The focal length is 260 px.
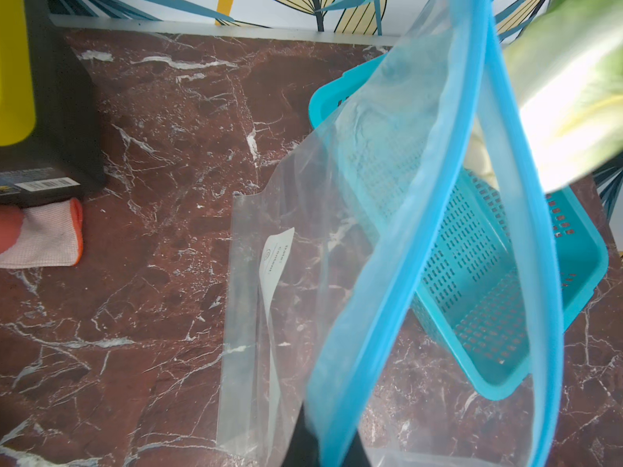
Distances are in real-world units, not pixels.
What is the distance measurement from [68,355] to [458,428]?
1.539ft

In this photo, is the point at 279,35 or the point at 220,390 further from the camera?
the point at 279,35

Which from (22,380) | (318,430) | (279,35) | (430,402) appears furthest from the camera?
(279,35)

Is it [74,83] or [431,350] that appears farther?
[431,350]

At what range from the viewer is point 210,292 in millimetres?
317

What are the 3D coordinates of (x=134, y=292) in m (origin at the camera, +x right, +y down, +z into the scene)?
(-0.197, 0.061, 0.302)

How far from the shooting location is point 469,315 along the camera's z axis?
37.2 cm

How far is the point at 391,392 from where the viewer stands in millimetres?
337

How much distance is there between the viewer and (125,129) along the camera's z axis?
0.333m

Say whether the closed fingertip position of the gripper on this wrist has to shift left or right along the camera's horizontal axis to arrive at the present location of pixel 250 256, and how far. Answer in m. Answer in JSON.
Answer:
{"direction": "left", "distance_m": 0.081}

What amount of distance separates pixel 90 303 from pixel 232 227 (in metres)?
0.163

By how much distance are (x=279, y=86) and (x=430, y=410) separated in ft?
1.556

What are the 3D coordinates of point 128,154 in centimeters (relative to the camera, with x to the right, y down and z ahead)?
(-22.1, -9.0, 32.8)

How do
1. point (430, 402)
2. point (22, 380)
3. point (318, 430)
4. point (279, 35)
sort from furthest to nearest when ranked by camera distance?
point (279, 35)
point (430, 402)
point (22, 380)
point (318, 430)

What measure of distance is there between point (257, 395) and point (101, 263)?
223 mm

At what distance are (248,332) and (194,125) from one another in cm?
25.8

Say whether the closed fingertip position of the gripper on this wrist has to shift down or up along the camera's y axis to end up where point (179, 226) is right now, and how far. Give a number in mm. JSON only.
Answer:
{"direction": "up", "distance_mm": 58}

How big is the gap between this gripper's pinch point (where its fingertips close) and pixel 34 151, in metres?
0.266

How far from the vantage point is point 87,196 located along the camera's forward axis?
1.012 ft

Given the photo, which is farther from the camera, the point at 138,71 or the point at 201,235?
the point at 138,71

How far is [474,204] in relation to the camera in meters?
0.417

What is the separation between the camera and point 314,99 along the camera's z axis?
0.280 m

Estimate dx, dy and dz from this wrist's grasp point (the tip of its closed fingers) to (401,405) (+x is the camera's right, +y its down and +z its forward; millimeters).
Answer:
(113, 160, 240)

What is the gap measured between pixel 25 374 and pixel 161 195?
20.7cm

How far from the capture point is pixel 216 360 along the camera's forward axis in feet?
1.001

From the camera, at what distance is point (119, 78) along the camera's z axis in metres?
0.344

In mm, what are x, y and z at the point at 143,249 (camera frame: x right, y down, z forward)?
(-194, 17, 312)
